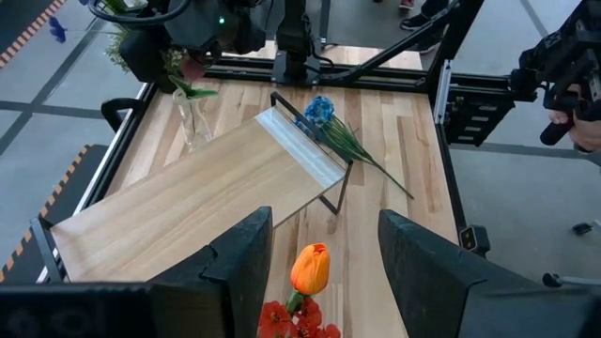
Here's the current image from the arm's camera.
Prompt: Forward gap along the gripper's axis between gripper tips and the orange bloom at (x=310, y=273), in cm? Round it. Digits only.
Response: 12

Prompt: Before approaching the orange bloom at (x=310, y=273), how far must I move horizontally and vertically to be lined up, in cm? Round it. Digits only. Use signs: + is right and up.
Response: (+0, -11)

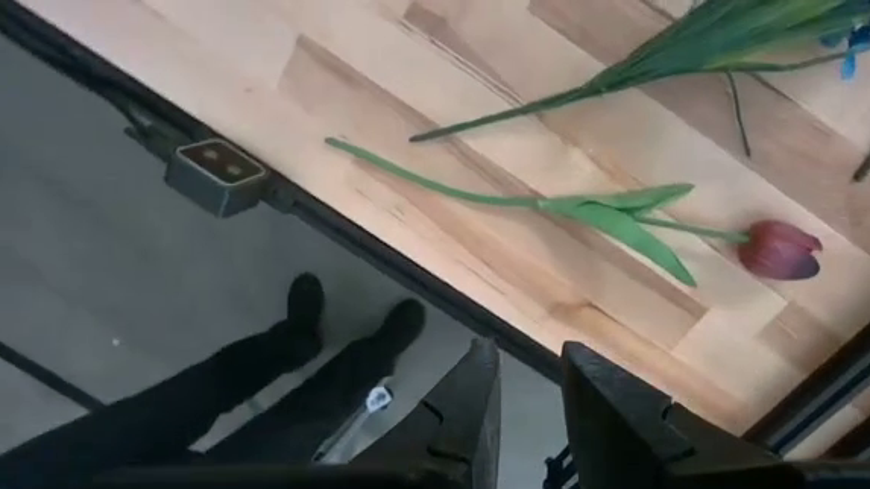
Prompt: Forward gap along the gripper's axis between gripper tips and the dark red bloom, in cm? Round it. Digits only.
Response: 18

